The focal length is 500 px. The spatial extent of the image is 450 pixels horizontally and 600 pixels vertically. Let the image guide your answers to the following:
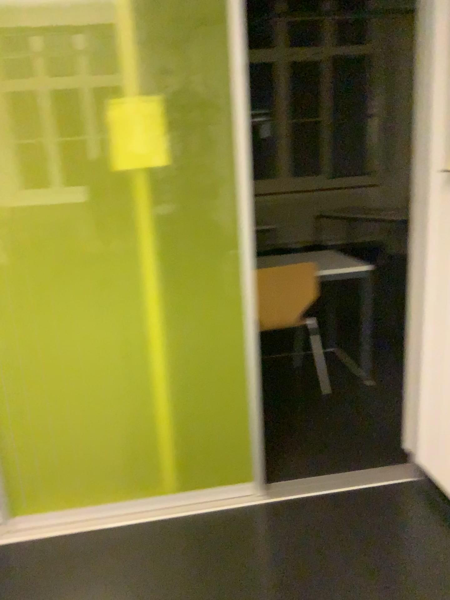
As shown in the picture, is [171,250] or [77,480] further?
[77,480]

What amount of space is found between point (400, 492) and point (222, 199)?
1.40 metres

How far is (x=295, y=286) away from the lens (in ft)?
9.04

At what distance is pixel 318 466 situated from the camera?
2279 millimetres

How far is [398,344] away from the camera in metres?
3.58

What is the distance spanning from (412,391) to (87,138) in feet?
6.19

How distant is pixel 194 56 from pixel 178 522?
1729 mm

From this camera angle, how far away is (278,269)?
2738 mm

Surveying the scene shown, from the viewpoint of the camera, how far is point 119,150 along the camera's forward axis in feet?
5.69

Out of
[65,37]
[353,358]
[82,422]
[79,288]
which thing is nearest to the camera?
[65,37]

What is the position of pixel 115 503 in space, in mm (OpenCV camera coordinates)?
(-446, 860, 2053)

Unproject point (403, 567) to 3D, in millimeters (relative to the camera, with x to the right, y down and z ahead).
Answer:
(607, 928, 1703)

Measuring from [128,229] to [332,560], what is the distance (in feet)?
4.49

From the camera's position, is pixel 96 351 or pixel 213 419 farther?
pixel 213 419

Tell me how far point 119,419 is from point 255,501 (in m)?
0.66

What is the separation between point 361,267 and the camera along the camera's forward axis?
289 centimetres

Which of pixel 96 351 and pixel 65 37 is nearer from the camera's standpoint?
pixel 65 37

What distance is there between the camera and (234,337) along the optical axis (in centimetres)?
194

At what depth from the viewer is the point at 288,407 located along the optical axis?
2.81 m

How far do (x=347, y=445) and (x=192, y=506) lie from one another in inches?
32.4

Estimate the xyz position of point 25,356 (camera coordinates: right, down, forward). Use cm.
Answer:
(-73, 23, 185)

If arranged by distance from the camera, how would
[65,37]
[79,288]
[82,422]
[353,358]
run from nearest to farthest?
[65,37] → [79,288] → [82,422] → [353,358]

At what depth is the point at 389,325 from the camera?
3938 millimetres
